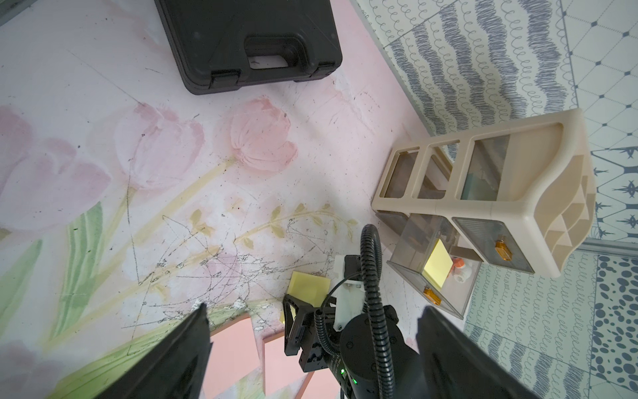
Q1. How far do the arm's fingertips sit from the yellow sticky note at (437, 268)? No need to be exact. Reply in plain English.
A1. 16in away.

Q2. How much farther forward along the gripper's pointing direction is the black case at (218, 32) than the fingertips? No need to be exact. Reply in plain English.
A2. 9in in the pointing direction.

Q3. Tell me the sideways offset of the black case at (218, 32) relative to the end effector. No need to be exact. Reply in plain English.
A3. It's 4in left.

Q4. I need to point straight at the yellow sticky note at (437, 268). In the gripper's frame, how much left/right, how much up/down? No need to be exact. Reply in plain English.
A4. Move the gripper 9in right and 9in down.

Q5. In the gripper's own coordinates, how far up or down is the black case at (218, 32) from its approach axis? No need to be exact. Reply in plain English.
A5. It's 5in up.

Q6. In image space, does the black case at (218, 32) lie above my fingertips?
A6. Yes.

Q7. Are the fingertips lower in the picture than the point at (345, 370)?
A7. No.

